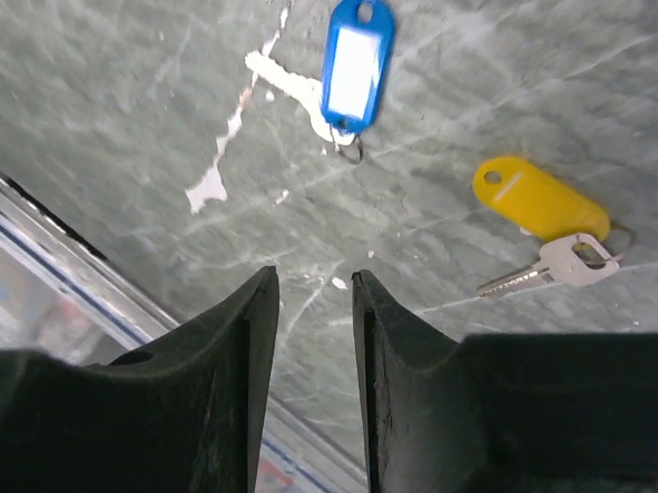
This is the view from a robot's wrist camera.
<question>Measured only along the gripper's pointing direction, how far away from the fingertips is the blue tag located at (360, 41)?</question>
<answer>Approx. 5.8 centimetres</answer>
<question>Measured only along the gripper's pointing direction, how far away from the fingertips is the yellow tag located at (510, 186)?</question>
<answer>Approx. 2.5 centimetres</answer>
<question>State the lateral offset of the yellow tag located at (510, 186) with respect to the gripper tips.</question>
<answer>Right by 6.5 centimetres</answer>
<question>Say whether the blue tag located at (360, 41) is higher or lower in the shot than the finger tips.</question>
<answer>Higher</answer>
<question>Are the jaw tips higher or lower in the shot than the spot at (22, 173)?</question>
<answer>Lower</answer>
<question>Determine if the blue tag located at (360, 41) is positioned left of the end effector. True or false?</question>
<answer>False</answer>
